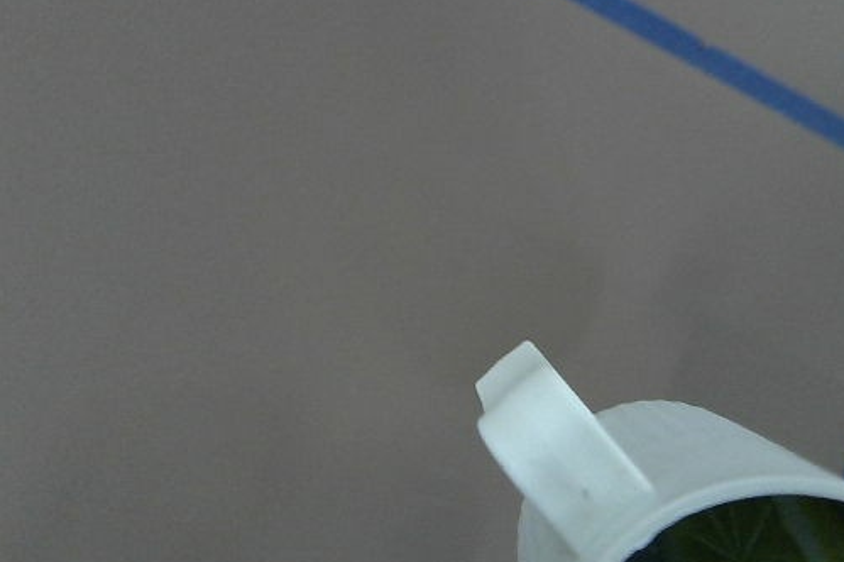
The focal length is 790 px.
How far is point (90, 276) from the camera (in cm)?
26.1
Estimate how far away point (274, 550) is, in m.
0.277
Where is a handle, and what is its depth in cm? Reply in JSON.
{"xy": [540, 432], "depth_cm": 17.6}
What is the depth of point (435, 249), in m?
0.275
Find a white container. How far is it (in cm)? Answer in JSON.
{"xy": [608, 479], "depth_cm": 17.4}
